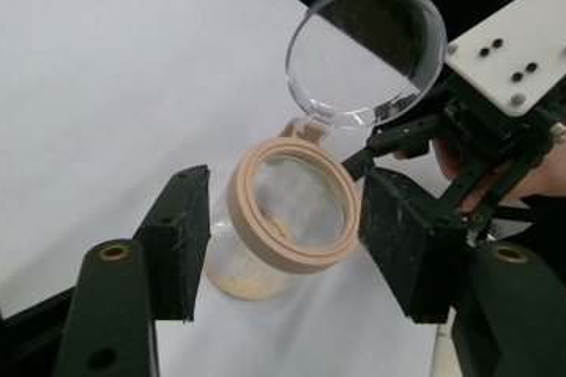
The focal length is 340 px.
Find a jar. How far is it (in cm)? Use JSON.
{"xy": [286, 215], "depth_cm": 29.6}
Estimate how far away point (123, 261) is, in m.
0.07
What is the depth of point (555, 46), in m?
0.16
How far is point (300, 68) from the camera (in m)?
0.19
